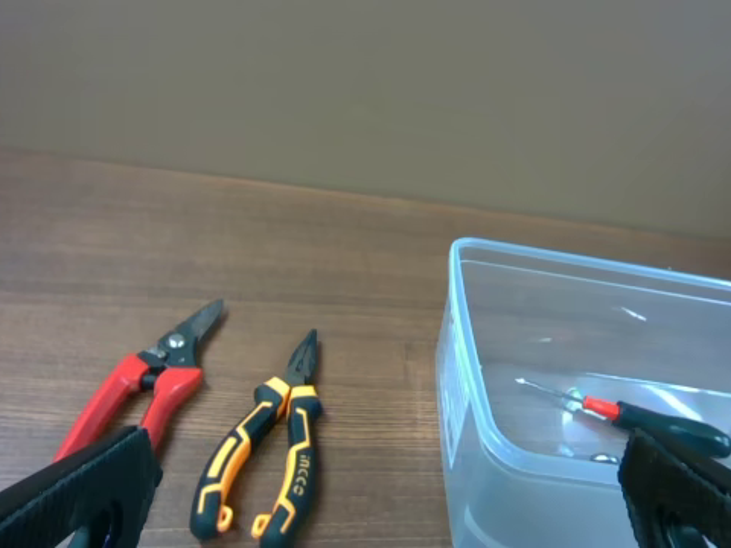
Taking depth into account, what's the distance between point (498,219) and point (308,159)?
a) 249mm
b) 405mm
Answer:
a)
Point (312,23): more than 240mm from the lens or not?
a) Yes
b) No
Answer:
a)
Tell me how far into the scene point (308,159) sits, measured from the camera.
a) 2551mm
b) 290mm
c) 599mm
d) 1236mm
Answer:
c)
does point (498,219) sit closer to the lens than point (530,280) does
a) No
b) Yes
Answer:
a)
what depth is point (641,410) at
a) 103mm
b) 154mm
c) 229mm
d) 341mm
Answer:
d)
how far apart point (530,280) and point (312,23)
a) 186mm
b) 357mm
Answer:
b)
